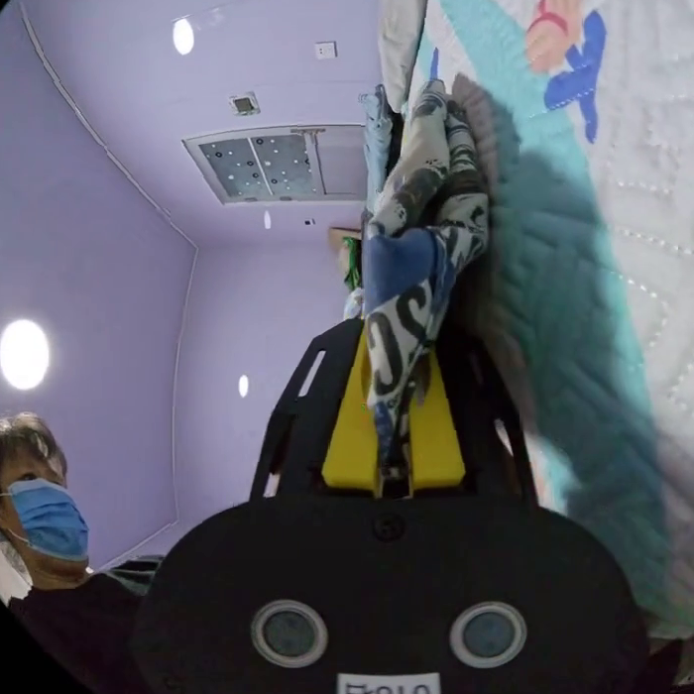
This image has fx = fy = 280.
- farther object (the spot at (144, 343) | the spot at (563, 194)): The spot at (144, 343)
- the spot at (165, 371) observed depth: 9.2 feet
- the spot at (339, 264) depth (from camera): 9.6 feet
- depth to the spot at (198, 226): 9.0 feet
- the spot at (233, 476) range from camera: 8.9 feet
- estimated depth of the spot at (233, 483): 8.9 feet
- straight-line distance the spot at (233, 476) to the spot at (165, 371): 4.3 feet
